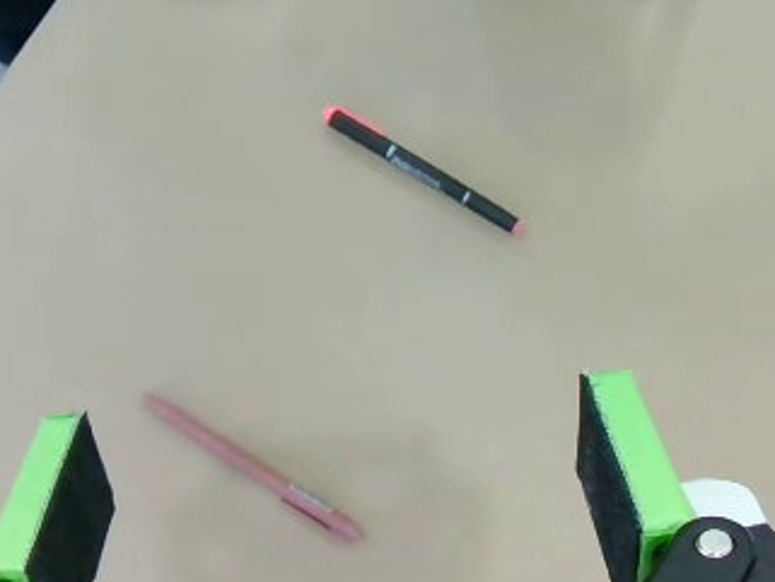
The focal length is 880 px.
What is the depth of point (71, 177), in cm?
53.9
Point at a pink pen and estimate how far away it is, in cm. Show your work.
Position in the image: (252, 464)
Edge pixels: (146, 398), (360, 539)
Span in pixels = √((360 − 146)² + (539 − 398)²) = 256 px
True span ≈ 14.4 cm
Distance from the camera = focal length × true span ÷ span in pixels = 880 × 14.4 ÷ 256 = 49.5 cm
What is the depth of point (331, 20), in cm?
56.0
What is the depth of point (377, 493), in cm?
46.0
